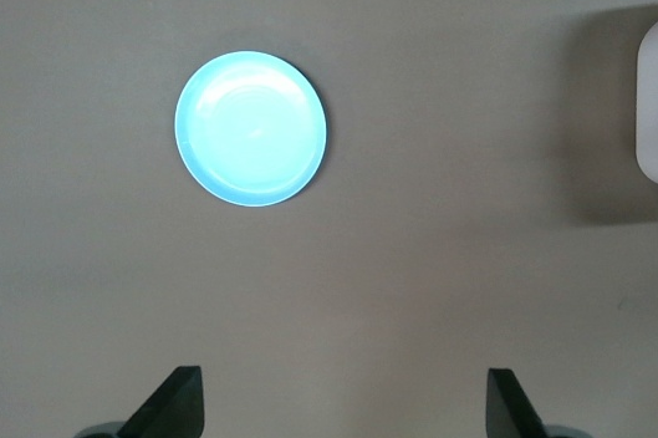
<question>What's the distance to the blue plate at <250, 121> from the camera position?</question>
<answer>It's roughly 591 millimetres from the lens.</answer>
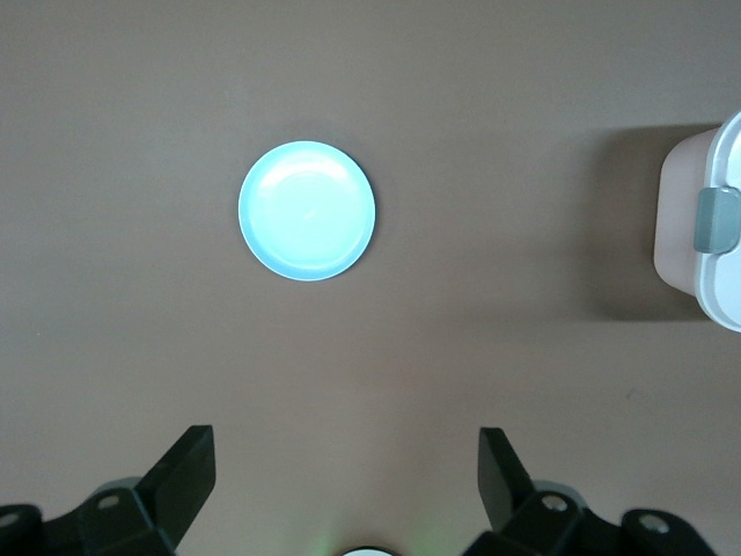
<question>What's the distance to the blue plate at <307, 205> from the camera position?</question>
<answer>It's roughly 611 millimetres from the lens.</answer>
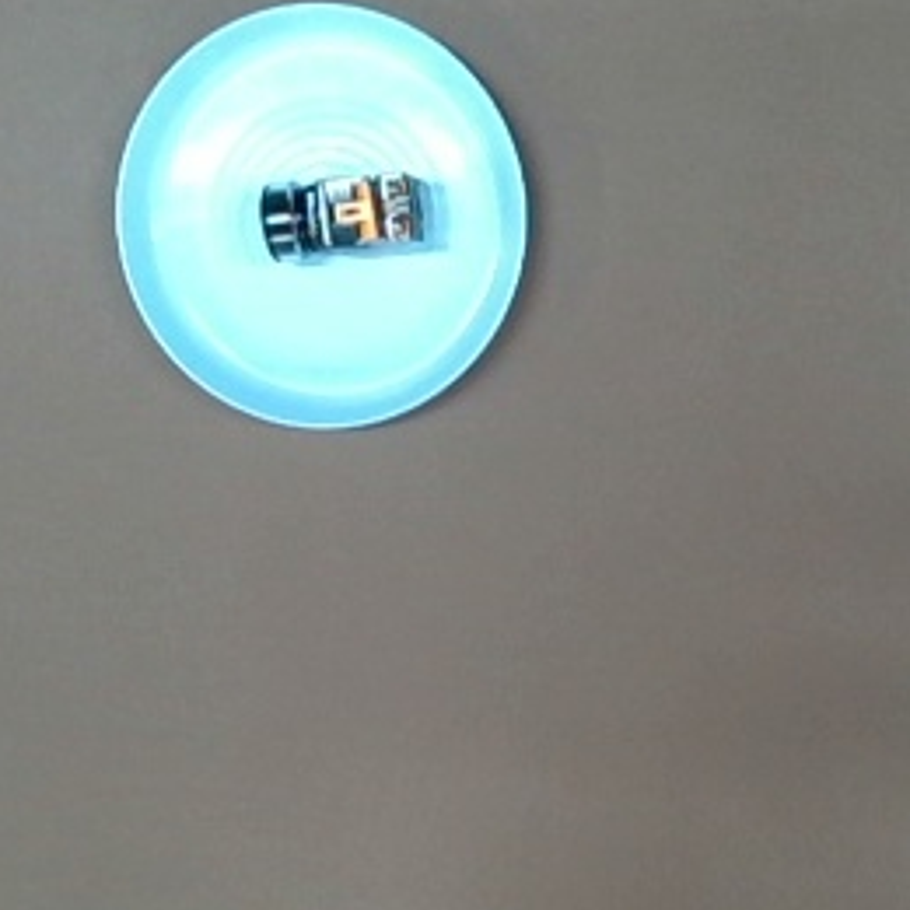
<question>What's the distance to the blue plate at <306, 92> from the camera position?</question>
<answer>It's roughly 604 millimetres from the lens.</answer>
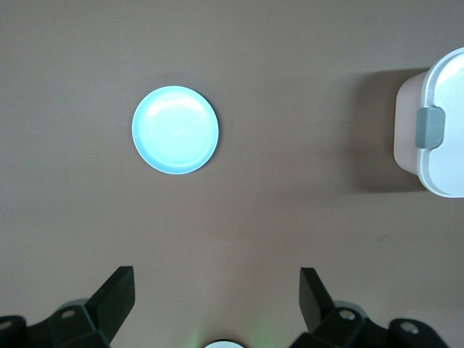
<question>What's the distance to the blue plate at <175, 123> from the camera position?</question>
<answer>It's roughly 604 millimetres from the lens.</answer>
